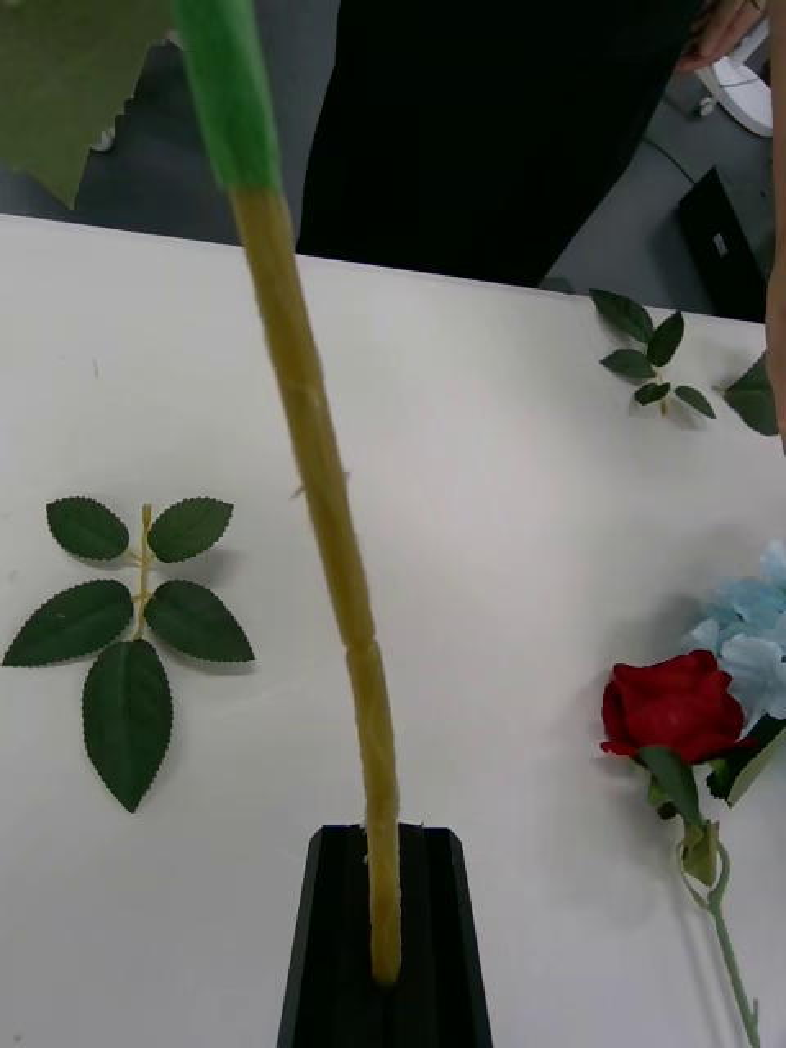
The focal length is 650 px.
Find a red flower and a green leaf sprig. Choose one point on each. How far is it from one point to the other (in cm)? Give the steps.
Red flower: at (691, 708), depth ≈ 36.8 cm
Green leaf sprig: at (659, 347), depth ≈ 58.5 cm
Offset in the image plane ≈ 27.7 cm
Depth offset = 58.5 - 36.8 = 21.7 cm
Distance = √(offset in the image plane² + depth offset²) = √(27.7² + 21.7²) = 35.2 cm
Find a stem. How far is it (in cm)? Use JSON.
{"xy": [146, 559], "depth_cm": 33.4}
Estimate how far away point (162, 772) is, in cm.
30.0
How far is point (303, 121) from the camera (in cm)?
173.9
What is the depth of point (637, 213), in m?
2.277
